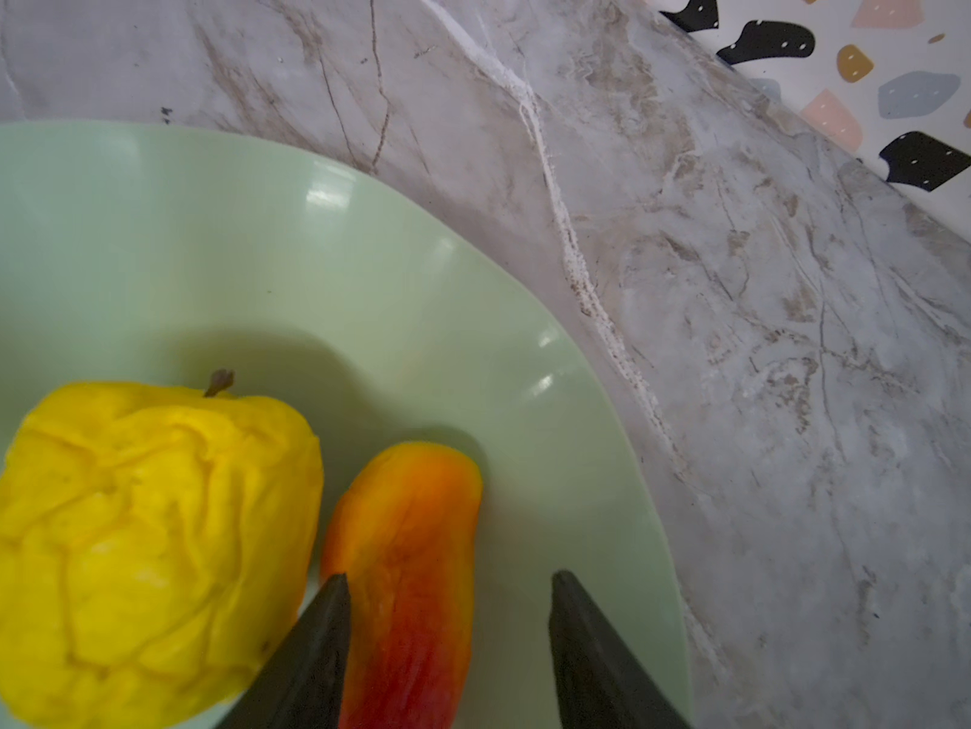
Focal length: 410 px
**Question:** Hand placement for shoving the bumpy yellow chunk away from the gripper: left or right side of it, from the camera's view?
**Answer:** right

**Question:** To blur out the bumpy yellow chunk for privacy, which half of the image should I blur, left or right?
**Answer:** left

